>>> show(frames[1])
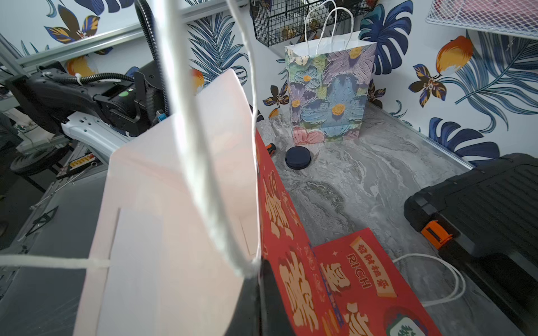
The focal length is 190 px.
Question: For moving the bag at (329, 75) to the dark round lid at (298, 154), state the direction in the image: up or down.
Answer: Down.

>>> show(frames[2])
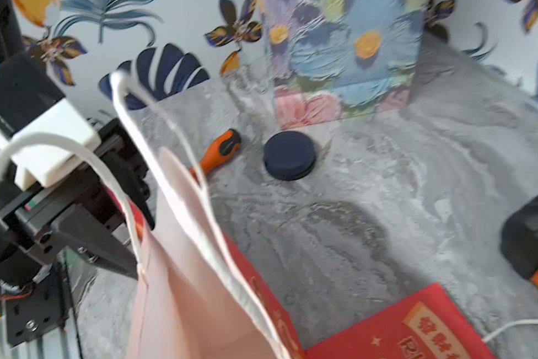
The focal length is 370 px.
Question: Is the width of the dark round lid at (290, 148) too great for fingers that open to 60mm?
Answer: Yes.

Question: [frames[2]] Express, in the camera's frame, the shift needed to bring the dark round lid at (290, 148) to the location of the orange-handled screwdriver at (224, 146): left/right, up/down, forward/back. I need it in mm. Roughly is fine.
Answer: 103mm left, 7mm up, 20mm forward.

